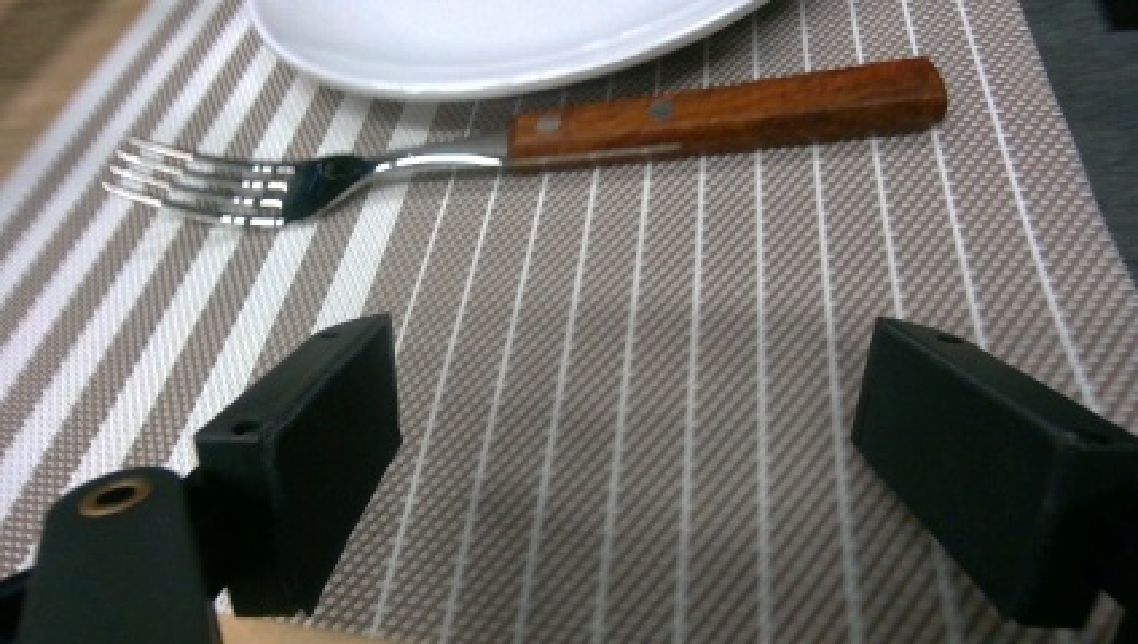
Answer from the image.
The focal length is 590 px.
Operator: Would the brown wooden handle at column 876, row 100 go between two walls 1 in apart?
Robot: Yes
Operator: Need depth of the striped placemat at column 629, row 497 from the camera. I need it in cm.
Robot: 10.3 cm
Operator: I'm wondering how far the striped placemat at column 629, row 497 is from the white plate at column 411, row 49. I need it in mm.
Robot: 148 mm
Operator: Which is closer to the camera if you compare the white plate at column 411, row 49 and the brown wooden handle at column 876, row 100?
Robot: The brown wooden handle
